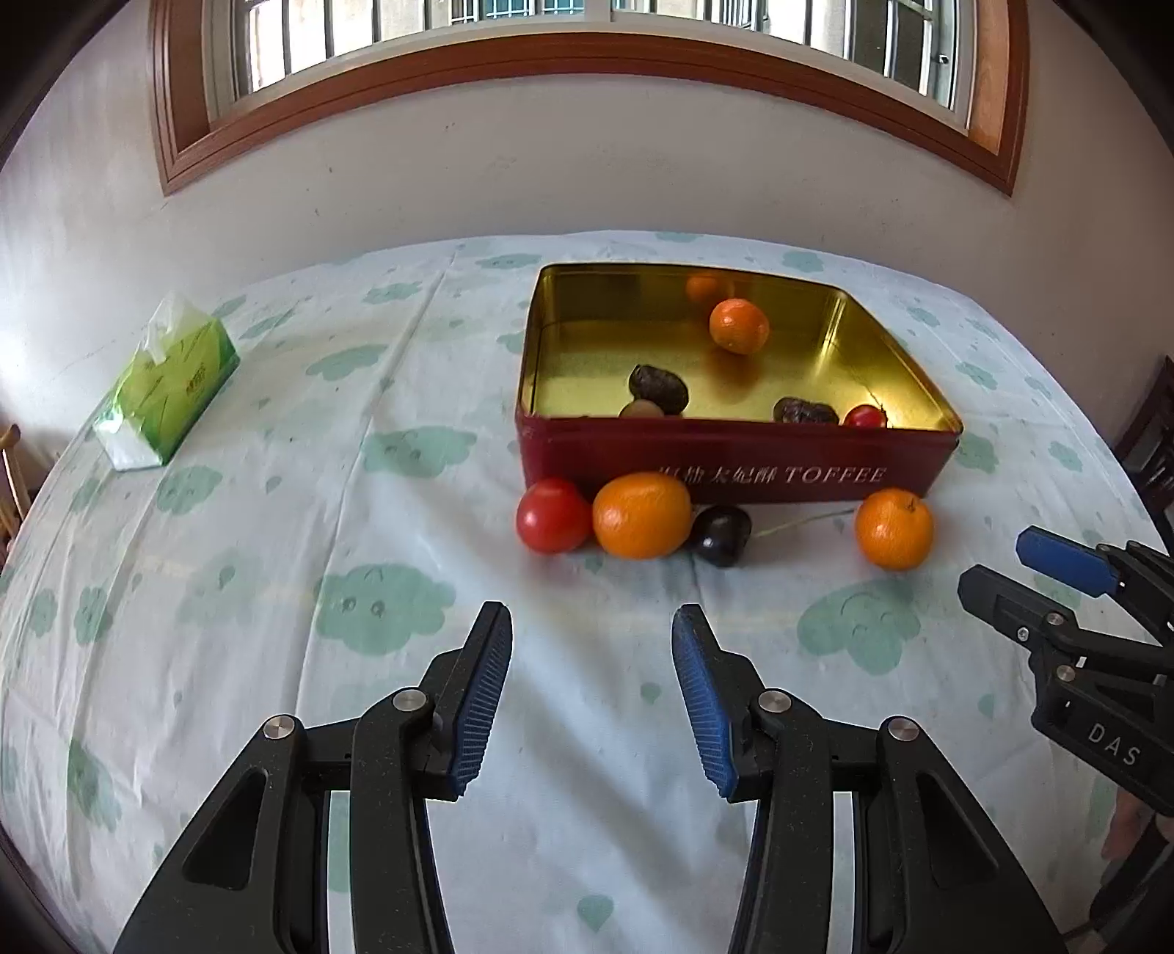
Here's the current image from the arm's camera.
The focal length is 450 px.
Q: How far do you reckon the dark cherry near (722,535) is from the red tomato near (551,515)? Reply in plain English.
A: 6.9 centimetres or so.
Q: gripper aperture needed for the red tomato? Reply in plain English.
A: About 3.1 centimetres across.
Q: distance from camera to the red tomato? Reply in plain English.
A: Roughly 17.9 centimetres.
